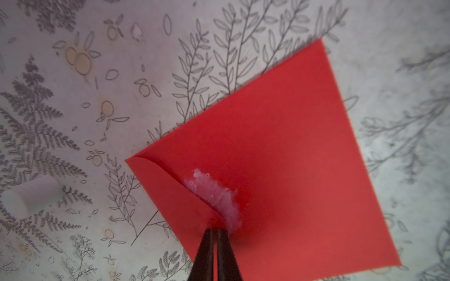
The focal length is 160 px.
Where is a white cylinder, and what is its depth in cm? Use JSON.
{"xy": [33, 199], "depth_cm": 9.5}
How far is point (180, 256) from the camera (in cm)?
10.4
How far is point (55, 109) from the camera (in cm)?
9.1
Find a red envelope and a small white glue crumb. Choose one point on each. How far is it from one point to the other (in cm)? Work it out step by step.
Red envelope: at (272, 142), depth ≈ 7.2 cm
Small white glue crumb: at (218, 195), depth ≈ 8.5 cm
Gap across the image ≈ 3.6 cm
Depth gap = 8.5 − 7.2 = 1.3 cm
Distance = √(gap across the image² + depth gap²) = √(3.6² + 1.3²) = 3.8 cm
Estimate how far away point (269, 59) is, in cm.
6.3
